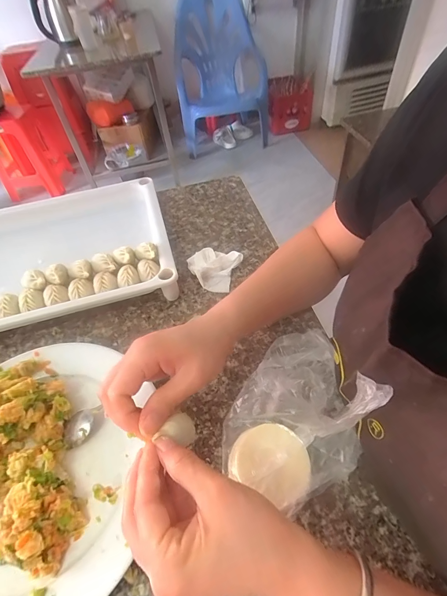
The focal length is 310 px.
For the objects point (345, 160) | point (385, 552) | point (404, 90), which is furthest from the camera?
point (404, 90)

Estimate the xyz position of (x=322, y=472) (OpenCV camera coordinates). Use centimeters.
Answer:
(8.3, 14.7, 26.2)

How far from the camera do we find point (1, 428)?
0.28m

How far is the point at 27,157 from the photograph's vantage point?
2.04m

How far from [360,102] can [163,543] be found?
2617 millimetres

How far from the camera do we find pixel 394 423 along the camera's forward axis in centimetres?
20.8

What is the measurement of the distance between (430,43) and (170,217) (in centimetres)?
162.6

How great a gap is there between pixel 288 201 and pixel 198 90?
3.688ft

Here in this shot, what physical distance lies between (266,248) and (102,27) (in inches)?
74.01

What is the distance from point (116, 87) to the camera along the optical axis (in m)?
2.05

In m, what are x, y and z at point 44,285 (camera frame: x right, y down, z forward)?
(-0.230, -0.017, 0.401)

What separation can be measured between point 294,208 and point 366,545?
167.9 centimetres

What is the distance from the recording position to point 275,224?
171.5 cm

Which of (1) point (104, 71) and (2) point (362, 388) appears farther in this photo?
(1) point (104, 71)

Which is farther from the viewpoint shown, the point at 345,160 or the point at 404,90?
the point at 404,90

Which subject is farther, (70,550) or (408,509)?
(70,550)

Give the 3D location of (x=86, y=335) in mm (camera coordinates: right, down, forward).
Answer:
(-175, 48, 401)

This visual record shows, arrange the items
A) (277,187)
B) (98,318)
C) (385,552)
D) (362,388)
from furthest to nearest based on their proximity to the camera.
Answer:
(277,187) > (98,318) > (385,552) > (362,388)

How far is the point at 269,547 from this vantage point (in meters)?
0.18

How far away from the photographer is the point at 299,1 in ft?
7.00

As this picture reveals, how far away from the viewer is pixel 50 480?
267 mm

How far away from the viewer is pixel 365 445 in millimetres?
253

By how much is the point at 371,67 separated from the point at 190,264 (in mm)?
2392
